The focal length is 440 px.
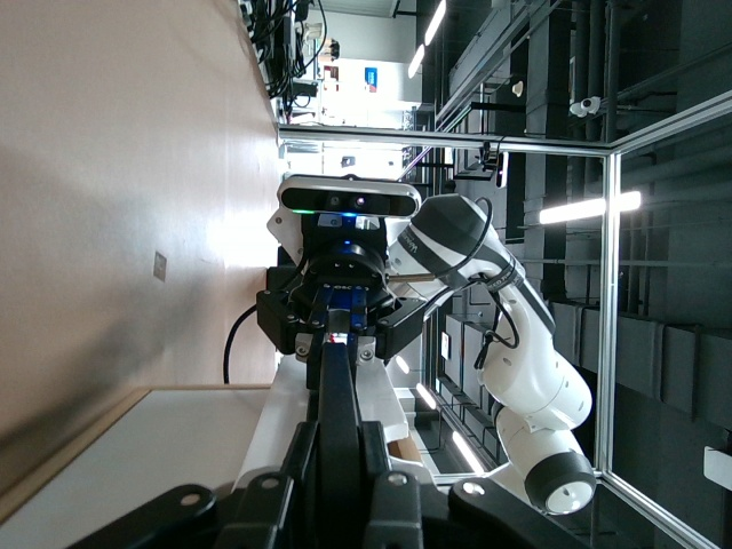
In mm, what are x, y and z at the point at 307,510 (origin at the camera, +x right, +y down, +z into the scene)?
(-17, 64, 122)

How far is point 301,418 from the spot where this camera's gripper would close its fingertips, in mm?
52

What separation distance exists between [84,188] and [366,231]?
18.9cm

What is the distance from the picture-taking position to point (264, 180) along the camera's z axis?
1.137 meters

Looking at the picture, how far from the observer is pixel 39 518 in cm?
20.5

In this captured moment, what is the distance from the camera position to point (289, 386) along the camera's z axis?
0.246m

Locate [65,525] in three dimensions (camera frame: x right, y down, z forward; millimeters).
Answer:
(-138, 112, 200)

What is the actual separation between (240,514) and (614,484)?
1747 millimetres

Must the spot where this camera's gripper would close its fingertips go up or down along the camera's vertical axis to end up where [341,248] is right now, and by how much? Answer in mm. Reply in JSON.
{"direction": "up", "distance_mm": 85}

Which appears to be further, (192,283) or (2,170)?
(192,283)

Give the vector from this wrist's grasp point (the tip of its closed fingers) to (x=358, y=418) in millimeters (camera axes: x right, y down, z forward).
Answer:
(6, -13, -8)

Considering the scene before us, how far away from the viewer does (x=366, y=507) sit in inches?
4.78

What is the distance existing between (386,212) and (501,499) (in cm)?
25.0

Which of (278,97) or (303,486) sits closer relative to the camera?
(303,486)

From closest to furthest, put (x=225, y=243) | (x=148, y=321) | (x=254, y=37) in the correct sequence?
(x=148, y=321) < (x=225, y=243) < (x=254, y=37)

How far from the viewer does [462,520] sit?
0.104 metres

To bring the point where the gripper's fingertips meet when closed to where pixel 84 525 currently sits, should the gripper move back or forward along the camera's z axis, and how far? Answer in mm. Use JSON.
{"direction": "forward", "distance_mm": 36}

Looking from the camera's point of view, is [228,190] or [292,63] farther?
[292,63]

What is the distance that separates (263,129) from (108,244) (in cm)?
86.7

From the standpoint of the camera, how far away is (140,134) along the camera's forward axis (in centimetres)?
36.0

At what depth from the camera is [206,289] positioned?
0.574 meters

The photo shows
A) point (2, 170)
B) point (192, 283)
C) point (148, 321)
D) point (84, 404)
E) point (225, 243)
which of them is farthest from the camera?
point (225, 243)

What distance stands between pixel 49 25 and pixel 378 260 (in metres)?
0.239

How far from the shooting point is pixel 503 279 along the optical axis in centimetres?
58.9

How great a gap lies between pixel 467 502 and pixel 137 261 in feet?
1.113

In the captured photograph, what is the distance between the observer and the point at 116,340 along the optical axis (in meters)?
0.323

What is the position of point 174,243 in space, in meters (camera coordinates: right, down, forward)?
(-0.199, -0.037, 0.449)
